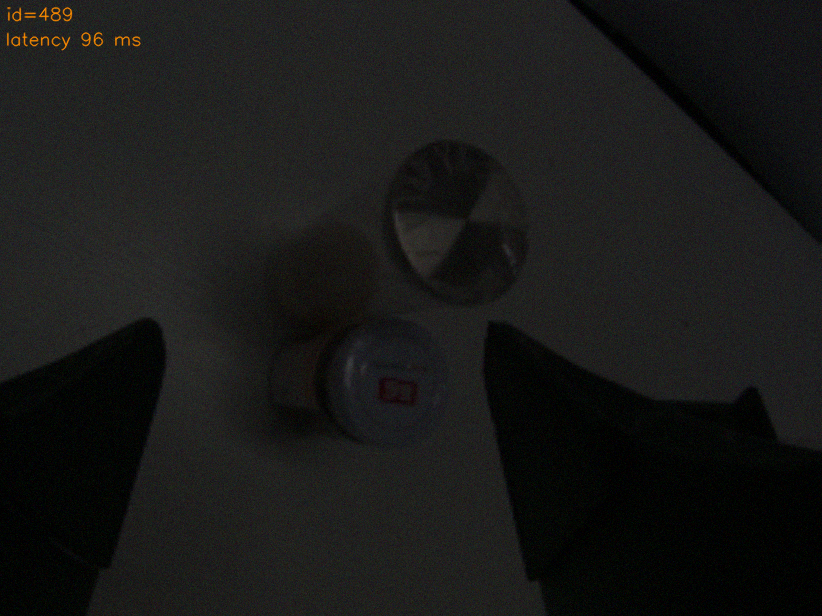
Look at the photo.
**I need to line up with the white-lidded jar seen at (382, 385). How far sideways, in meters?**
Right: 0.024 m.

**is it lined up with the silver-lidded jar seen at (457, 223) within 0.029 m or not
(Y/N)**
N.

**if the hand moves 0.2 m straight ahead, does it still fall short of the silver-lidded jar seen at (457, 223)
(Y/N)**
N.

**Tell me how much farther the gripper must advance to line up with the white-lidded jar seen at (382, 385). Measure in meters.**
0.047 m.

